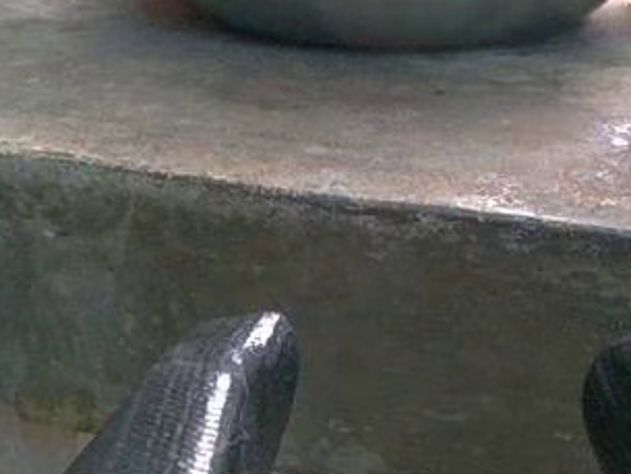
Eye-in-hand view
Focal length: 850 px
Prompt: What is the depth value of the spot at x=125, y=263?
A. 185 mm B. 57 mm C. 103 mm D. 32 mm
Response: A

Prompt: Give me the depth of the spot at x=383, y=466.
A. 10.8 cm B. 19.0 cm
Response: B

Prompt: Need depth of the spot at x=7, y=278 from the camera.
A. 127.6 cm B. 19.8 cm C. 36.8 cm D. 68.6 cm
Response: B

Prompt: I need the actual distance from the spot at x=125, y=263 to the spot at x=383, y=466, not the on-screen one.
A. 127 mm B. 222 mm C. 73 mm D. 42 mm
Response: C

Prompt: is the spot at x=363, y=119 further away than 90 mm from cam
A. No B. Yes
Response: B

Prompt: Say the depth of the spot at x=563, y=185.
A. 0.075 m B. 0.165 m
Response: B

